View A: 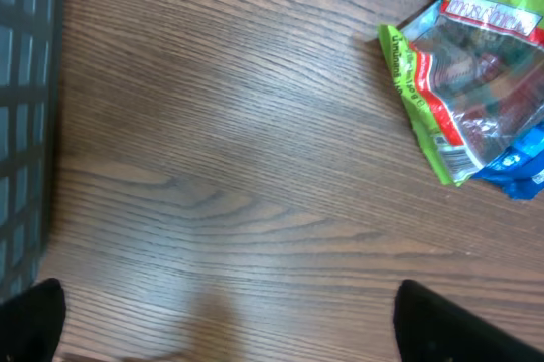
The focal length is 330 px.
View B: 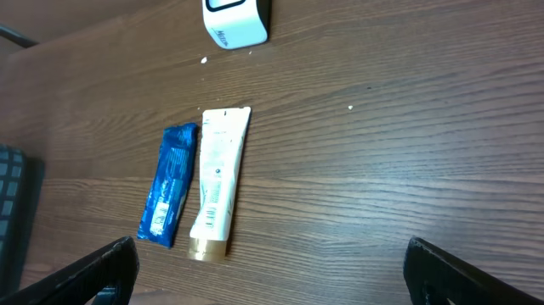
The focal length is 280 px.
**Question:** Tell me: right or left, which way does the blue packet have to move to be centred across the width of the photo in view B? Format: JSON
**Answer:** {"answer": "right"}

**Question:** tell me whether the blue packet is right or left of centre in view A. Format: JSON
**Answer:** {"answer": "right"}

